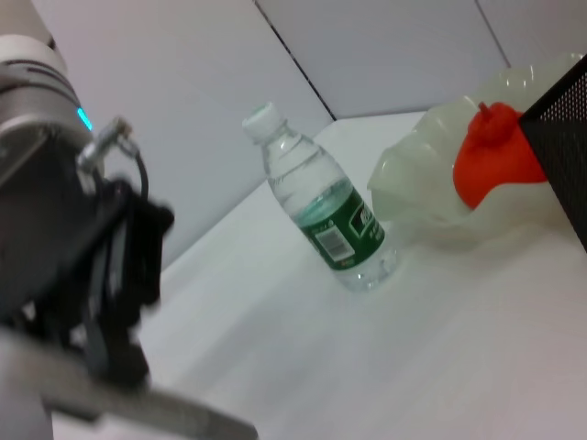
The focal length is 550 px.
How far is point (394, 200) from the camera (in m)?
0.482
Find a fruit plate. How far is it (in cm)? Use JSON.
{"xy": [415, 194], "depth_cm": 50.7}
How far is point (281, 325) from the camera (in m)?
0.525
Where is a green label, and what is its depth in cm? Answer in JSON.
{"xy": [347, 237], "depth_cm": 45.6}
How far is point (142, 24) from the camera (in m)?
0.805
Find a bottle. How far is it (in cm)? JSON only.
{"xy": [310, 185], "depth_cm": 44.2}
